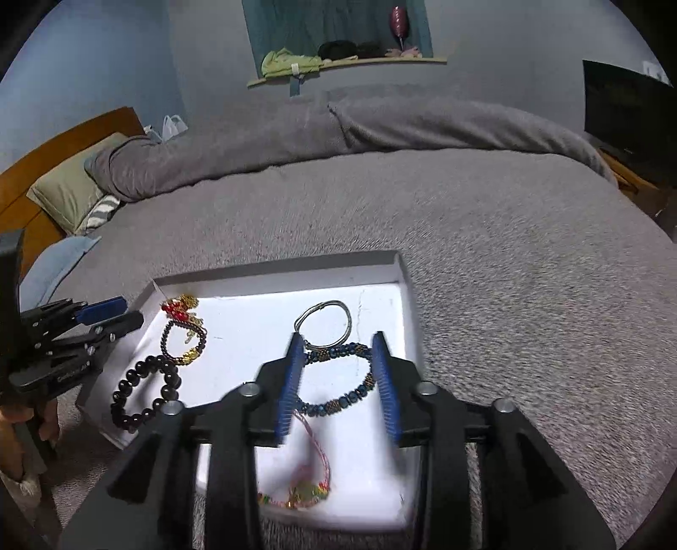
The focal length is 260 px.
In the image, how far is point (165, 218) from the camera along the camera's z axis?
1.702 ft

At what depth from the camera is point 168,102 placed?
57.51 inches

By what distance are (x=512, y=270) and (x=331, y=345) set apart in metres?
0.183

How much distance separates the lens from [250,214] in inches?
16.24

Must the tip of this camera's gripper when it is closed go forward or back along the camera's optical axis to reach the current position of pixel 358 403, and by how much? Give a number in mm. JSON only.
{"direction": "forward", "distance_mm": 22}

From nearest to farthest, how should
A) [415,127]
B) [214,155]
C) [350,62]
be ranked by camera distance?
[415,127], [214,155], [350,62]

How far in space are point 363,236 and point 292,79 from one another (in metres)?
2.045

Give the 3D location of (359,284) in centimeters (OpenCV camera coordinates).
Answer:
(2.1, 0.6, 22.9)

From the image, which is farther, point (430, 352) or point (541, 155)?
point (541, 155)

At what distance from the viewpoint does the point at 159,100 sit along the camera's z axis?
135.3 centimetres

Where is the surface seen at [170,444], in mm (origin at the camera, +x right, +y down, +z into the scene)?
(-46, 47, 50)

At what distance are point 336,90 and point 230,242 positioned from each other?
98.5 cm

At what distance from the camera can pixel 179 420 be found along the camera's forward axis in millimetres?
60

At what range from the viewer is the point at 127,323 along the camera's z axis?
0.166 meters

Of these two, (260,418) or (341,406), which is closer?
(260,418)

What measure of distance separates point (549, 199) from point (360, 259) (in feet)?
1.116

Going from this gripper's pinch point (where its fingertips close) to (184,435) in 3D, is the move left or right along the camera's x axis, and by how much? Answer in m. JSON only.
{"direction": "left", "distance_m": 0.047}

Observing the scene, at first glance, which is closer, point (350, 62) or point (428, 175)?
point (428, 175)

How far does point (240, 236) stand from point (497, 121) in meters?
0.623

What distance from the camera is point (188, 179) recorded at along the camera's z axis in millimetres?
666

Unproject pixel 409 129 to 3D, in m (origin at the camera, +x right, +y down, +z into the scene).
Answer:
(0.170, -0.341, 0.511)

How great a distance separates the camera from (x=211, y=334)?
0.737ft

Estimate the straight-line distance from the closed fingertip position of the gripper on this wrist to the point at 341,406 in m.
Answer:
0.051

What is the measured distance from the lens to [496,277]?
8.12 inches

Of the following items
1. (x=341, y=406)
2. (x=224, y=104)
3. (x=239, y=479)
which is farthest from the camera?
(x=224, y=104)

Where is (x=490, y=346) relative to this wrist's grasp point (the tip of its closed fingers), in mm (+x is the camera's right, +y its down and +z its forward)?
(110, 13, 29)

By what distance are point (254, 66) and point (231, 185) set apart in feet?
6.007
